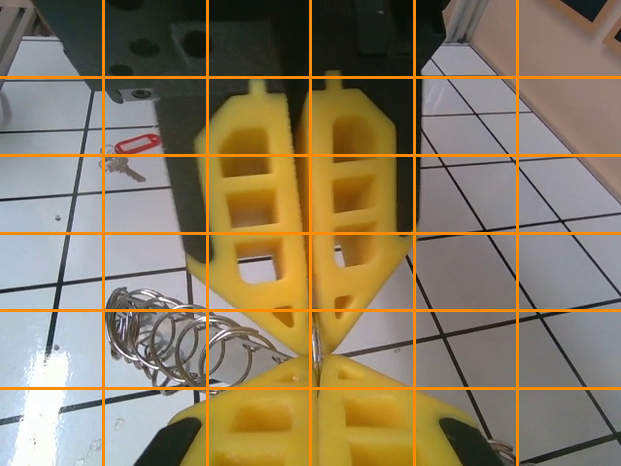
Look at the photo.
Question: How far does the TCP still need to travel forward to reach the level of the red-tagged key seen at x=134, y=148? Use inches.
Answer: ~13.5 inches

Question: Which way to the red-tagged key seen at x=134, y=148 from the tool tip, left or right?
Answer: left

